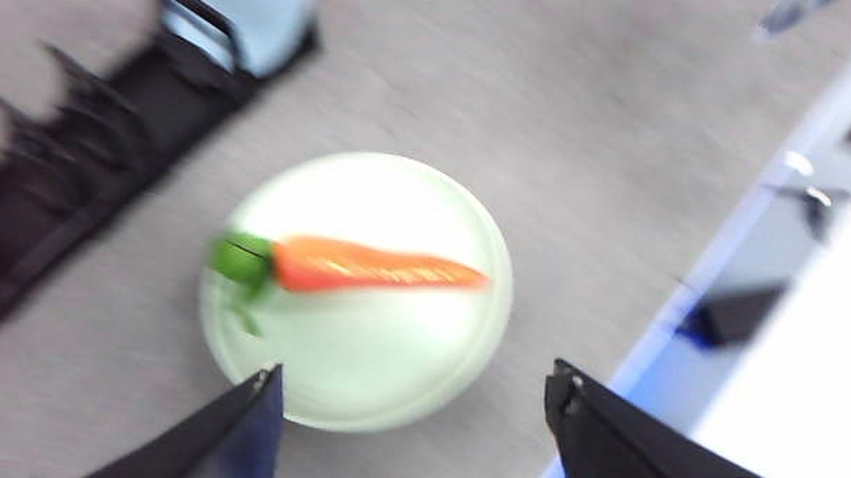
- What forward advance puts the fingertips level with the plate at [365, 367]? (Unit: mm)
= 255
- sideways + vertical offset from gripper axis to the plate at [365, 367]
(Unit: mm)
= 33 to the left, then 147 down
